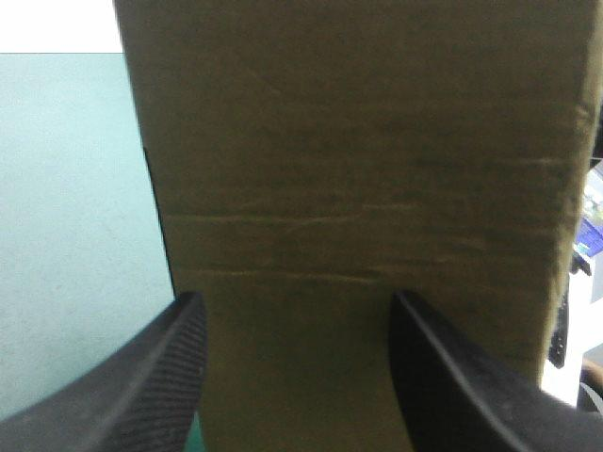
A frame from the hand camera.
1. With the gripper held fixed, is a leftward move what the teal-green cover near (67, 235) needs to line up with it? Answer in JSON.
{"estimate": false}
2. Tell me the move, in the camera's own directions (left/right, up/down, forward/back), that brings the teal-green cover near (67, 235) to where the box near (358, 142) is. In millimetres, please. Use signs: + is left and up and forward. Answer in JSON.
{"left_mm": -236, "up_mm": 46, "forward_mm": -339}
